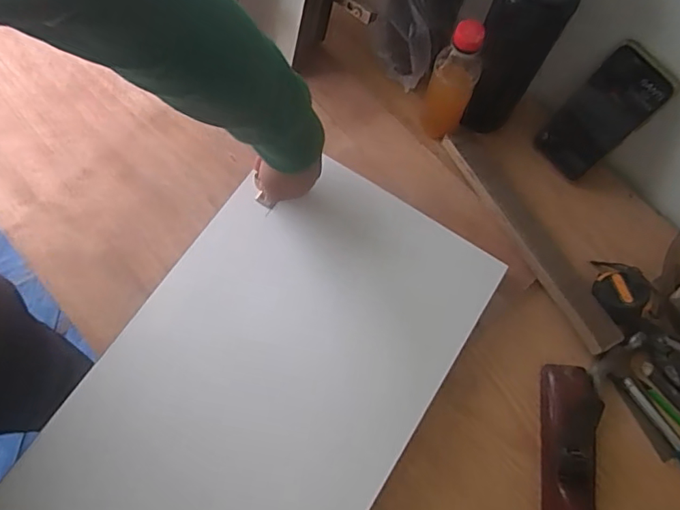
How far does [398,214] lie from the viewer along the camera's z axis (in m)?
0.602

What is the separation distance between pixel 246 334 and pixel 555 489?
1.190 feet

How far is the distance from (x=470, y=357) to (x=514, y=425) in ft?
0.281

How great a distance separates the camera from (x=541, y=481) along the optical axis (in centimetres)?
55.6

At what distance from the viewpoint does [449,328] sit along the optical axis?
1.844 feet

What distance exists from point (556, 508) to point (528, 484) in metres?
0.037

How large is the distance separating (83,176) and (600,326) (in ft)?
2.067

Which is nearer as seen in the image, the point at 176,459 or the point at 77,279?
the point at 176,459

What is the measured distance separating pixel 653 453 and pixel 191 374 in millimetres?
513

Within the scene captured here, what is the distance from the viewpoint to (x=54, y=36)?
338 mm

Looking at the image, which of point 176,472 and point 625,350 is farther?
point 625,350

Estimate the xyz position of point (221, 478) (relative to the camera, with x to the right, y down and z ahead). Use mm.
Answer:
(-121, 228, 540)

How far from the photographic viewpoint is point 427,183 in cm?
66.4

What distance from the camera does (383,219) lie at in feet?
1.965

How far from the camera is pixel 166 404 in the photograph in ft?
1.833

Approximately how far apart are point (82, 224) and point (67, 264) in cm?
5.0

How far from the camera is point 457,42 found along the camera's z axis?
53.2 cm

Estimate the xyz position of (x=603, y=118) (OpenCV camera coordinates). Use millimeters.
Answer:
(304, -157, 604)

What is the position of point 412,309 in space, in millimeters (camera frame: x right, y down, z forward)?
(79, 60, 574)

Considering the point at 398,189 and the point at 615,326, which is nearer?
the point at 615,326

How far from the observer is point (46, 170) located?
0.645 m
